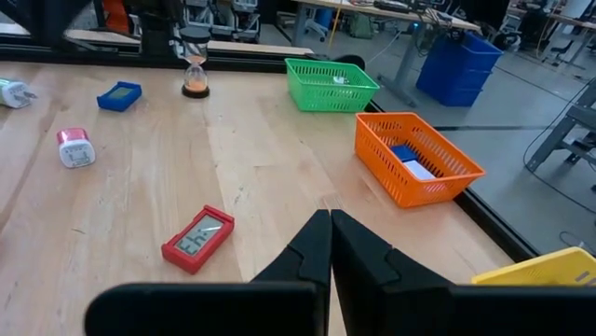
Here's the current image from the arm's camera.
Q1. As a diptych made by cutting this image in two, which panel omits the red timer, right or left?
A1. right

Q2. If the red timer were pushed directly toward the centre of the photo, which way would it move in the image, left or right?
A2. right

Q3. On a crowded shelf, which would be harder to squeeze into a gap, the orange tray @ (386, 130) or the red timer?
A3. the orange tray

